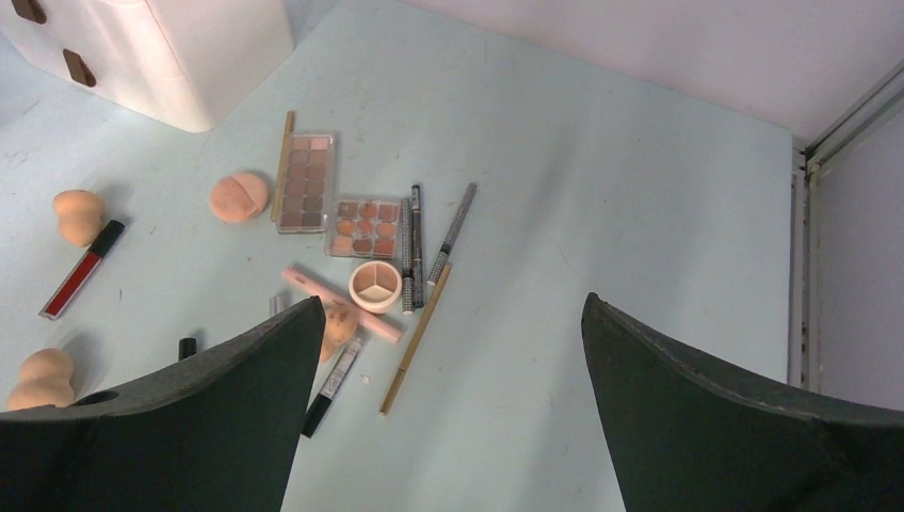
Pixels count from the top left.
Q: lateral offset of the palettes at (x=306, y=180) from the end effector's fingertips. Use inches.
left 6.2 inches
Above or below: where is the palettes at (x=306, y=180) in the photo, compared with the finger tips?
above
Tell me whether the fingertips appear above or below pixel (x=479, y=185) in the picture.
below
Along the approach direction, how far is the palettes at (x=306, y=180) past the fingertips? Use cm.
around 29.4 centimeters
